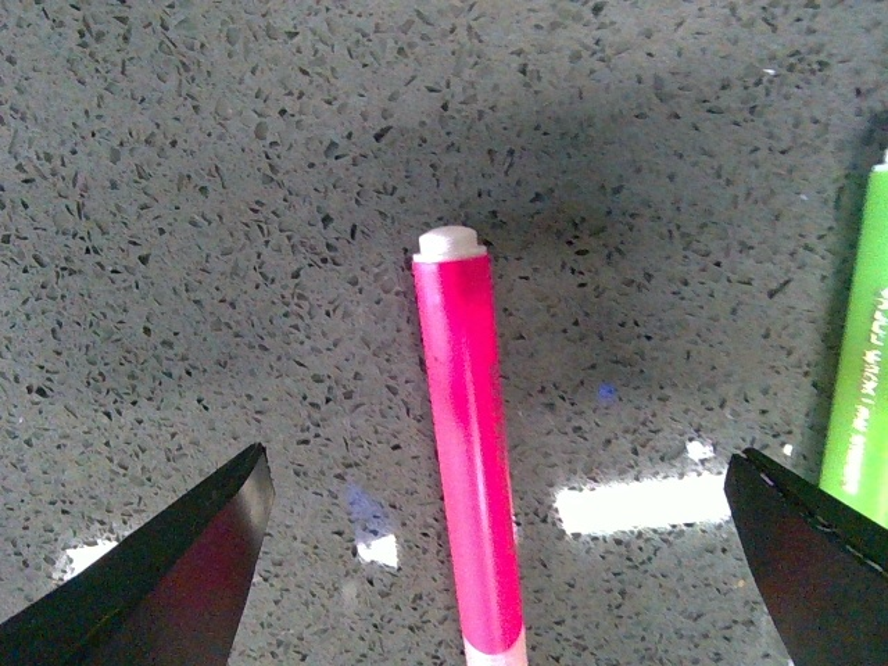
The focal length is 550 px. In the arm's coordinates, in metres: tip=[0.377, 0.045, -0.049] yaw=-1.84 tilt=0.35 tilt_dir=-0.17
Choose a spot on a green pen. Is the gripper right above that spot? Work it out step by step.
Green pen: at (855, 457)
Going straight down, the gripper lands at: (485, 436)
Error right in the image ≈ 0.081 m
Error up in the image ≈ -0.005 m
Image right, in the arm's axes = (cos(yaw), sin(yaw)) = (cos(-1.84), sin(-1.84)) = (-0.266, -0.964)
Image up, in the arm's axes = (-sin(yaw), cos(yaw)) = (0.964, -0.266)
Move = error right × image right + error up × image up = 0.081 × (-0.266, -0.964) + (-0.005) × (0.964, -0.266) = (-0.026, -0.077) m
Target = tip + move = (0.377, 0.045) + (-0.026, -0.077) = (0.351, -0.032) m
Length of the move = √((-0.026)² + (-0.077)²) = 0.081 m
Lined up (within 0.02 m)? 0.081 ≥ 0.02, so no
